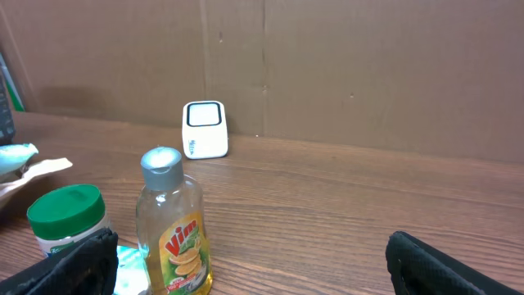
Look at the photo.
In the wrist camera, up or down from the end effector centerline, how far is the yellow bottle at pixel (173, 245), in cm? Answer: Move 10.1 centimeters down.
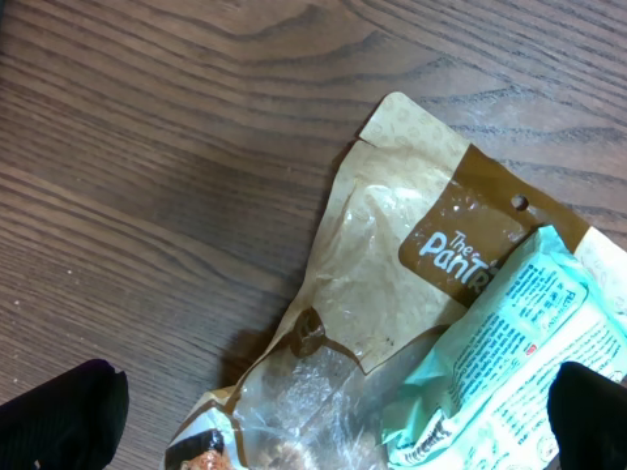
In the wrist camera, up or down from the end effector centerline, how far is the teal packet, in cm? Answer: Move 7.0 centimeters down.
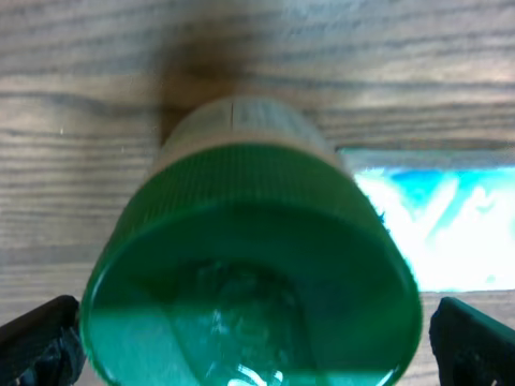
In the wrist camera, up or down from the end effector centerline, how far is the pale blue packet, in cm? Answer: Move 1.7 centimeters up.
